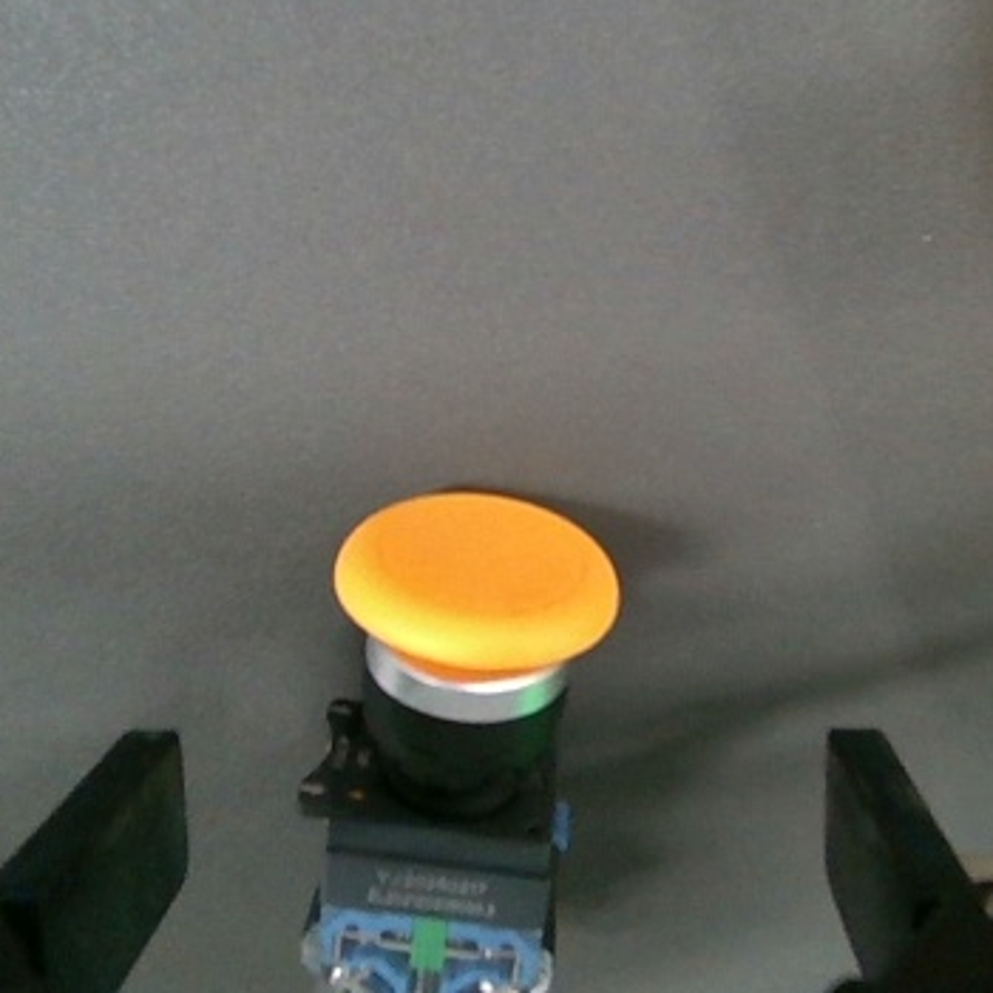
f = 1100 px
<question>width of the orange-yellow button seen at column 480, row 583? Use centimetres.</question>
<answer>3.9</answer>
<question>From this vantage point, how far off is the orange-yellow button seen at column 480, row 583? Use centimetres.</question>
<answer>15.0</answer>
